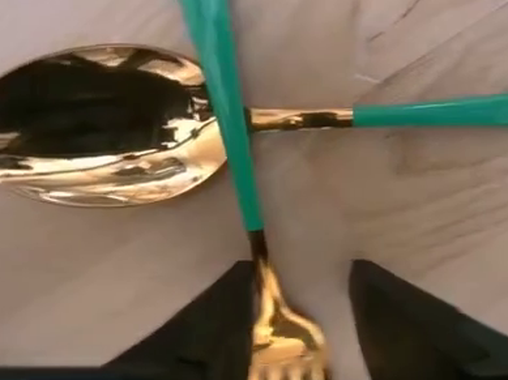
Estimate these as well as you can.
If I push the gold spoon located at (89, 124) from its left side, will it move away from the centre or toward the centre of the photo?

Toward the centre.

From the camera's view, a person staring at the gold spoon located at (89, 124) hears 'look at the teal-handled fork located at (231, 124)'. Which way do they turn, right or left?

Right.

